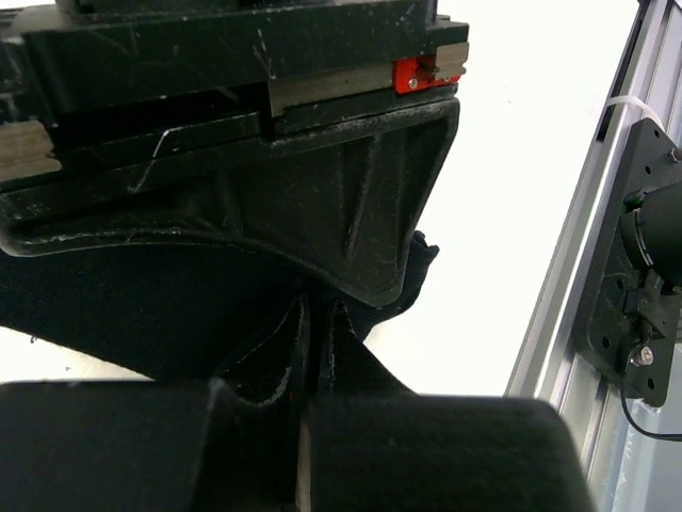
Operator: Distance from camera to the surface at (611, 335): does it exceed 5.3 inches?
Robot: Yes.
Operator: Judging by depth only, is the surface at (107, 214) nearer to the viewer than the surface at (218, 313)?
Robot: Yes.
Operator: the depth at the surface at (468, 81)?
Robot: I'd estimate 9.6 inches.
Operator: Kindly provide the distance between the surface at (468, 81) and the surface at (418, 344).
Robot: roughly 6.3 inches
Operator: Please estimate how far the surface at (107, 214) lies from the surface at (218, 313).
Robot: I get 3.1 inches.
Operator: Not the pixel distance, the real one: how far is the surface at (401, 178) from the surface at (611, 335)?
Robot: I'd say 7.3 inches.
